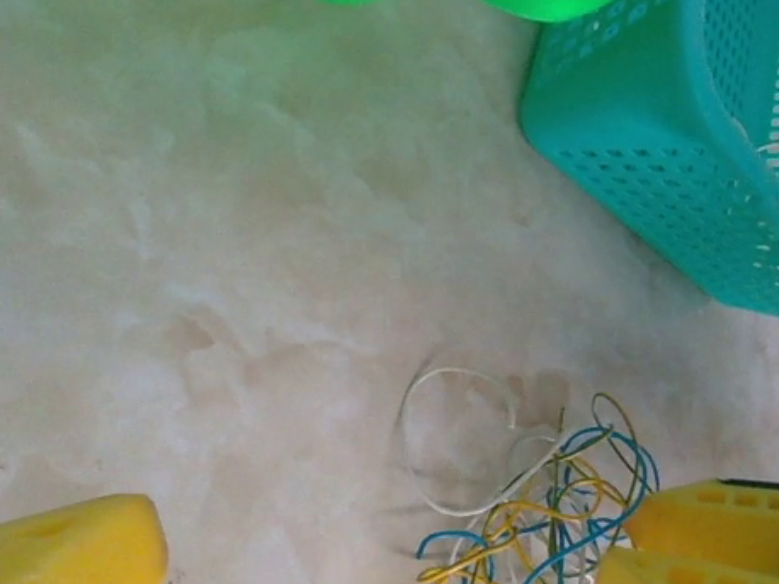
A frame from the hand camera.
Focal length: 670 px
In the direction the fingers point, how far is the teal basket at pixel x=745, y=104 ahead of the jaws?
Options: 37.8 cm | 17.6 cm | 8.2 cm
37.8 cm
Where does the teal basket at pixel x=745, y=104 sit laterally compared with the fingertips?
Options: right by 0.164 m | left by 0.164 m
right by 0.164 m
